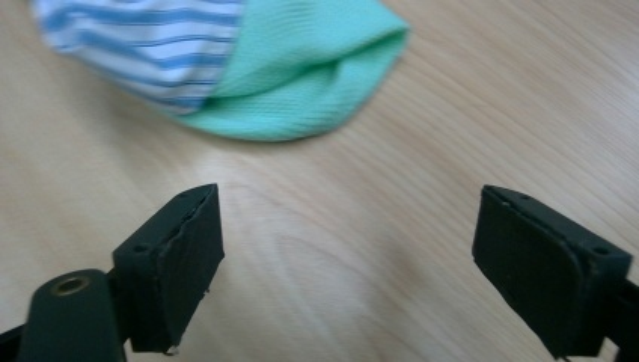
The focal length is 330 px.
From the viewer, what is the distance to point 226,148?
0.439 feet

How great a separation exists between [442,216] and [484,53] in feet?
0.343

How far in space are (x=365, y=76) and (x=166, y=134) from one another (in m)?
0.092

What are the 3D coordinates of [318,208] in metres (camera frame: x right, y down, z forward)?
(0.000, 0.011, 0.130)

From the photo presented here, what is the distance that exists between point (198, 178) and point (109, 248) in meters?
0.038

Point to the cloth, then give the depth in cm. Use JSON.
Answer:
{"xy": [249, 61], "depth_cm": 14.0}

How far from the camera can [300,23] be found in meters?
0.148

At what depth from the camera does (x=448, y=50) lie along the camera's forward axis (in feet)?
0.582

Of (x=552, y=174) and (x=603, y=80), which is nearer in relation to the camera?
(x=552, y=174)

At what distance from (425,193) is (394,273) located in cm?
3.8

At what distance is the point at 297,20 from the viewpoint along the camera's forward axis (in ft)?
0.485

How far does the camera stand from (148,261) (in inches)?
2.38

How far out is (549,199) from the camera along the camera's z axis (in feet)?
0.490

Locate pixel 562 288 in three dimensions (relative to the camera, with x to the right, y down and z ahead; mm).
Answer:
(49, 22, 66)

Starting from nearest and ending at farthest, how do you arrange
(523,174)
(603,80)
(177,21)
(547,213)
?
(547,213)
(177,21)
(523,174)
(603,80)

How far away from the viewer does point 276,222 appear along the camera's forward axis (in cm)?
12.5

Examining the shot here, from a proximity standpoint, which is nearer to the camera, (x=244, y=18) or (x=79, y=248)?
(x=79, y=248)

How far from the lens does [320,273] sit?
0.120 metres
